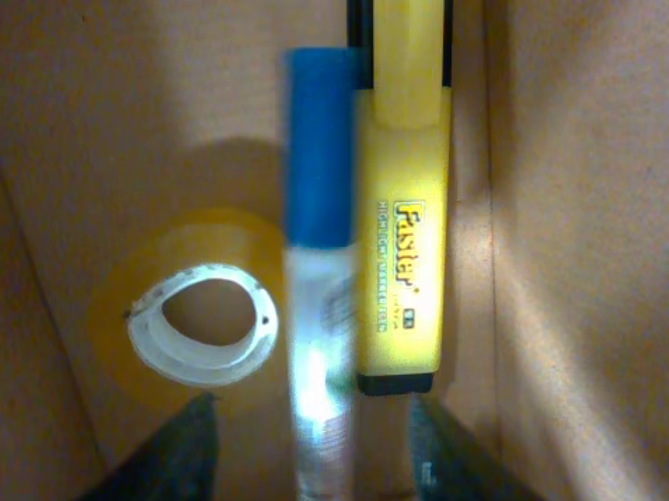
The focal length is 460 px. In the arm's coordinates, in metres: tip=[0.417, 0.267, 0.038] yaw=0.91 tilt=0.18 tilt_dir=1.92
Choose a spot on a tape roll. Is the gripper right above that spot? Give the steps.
Tape roll: at (218, 244)
Spot straight below the gripper: (302, 329)
Gap right in the picture ≈ -0.023 m
Gap up in the picture ≈ 0.026 m
Picture right, in the arm's axes = (cos(yaw), sin(yaw)) = (cos(0.91), sin(0.91)) = (0.614, 0.790)
Picture up, in the arm's axes = (-sin(yaw), cos(yaw)) = (-0.790, 0.614)
Move = gap right · picture right + gap up · picture up = -0.023 · (0.614, 0.790) + 0.026 · (-0.790, 0.614) = (-0.035, -0.002) m
New position = tip + move = (0.417, 0.267) + (-0.035, -0.002) = (0.382, 0.265) m
Length of the move = √((-0.035)² + (-0.002)²) = 0.035 m
Lined up (within 0.02 m)? 0.035 ≥ 0.02, so no
